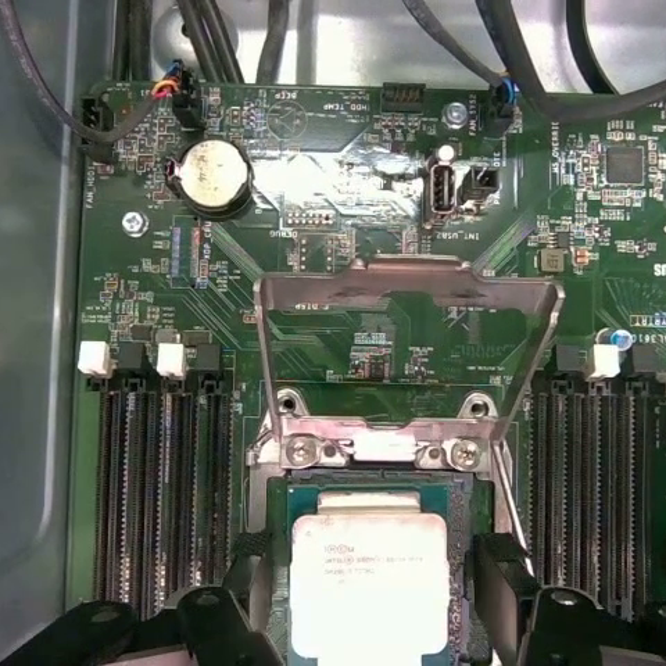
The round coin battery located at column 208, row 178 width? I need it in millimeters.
The round coin battery located at column 208, row 178: about 24 millimeters.
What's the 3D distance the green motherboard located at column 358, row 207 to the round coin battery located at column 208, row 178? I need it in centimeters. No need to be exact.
Looks like 4 centimeters.
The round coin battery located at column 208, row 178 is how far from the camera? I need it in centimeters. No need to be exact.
Close to 16 centimeters.
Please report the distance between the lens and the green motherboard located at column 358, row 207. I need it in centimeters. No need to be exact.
I'd say 16 centimeters.
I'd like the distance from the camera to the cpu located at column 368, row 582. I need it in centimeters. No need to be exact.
Estimated at 15 centimeters.
